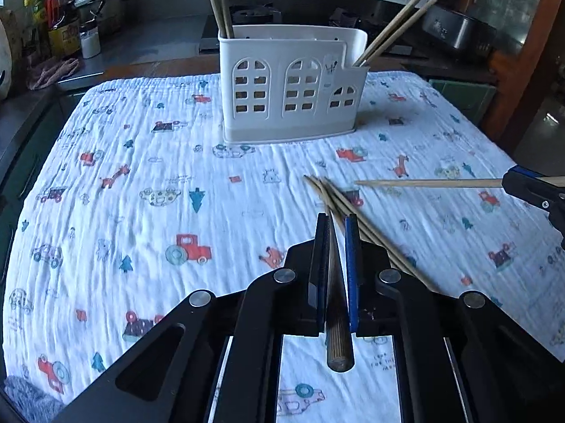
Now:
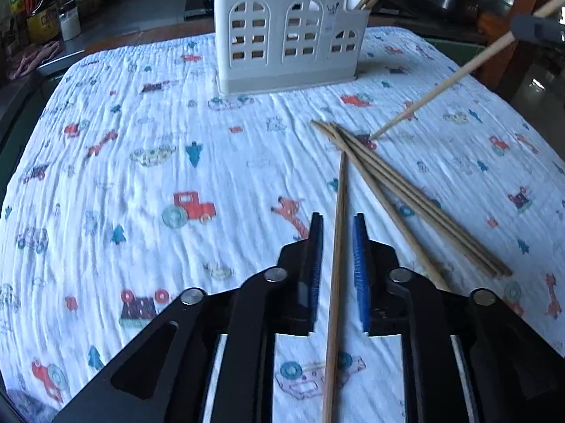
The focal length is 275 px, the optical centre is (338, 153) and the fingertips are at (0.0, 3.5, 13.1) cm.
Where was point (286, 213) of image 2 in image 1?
[272, 262]
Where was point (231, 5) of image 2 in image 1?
[234, 63]
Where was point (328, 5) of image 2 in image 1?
[326, 65]
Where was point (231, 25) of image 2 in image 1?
[235, 81]
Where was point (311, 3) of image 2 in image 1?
[310, 62]
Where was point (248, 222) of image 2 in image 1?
[238, 265]
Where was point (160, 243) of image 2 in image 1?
[162, 276]
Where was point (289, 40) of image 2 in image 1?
[289, 96]
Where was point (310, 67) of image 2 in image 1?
[309, 121]
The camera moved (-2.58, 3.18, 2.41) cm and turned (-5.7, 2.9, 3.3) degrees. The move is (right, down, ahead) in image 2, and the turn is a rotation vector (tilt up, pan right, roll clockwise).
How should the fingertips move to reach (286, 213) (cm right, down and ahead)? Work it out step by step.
In image 1: (272, 262)
Lens distortion: too large to triangulate
Depth by eye ≈ 21.2 cm
Right of the camera ≈ -4.1 cm
Down from the camera ≈ 4.8 cm
From the fingertips = (right, down, depth) - fingertips = (-4.1, 4.8, 21.2) - (0.0, 3.5, 13.1) = (-4.1, 1.3, 8.1) cm
Between the fingers? no
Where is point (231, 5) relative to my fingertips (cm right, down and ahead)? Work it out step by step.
In image 1: (234, 63)
Lens distortion: too large to triangulate
Depth by eye ≈ 23.7 cm
Right of the camera ≈ -11.0 cm
Down from the camera ≈ -15.2 cm
From the fingertips = (right, down, depth) - fingertips = (-11.0, -15.2, 23.7) - (0.0, 3.5, 13.1) = (-11.0, -18.7, 10.6) cm
Between the fingers? no
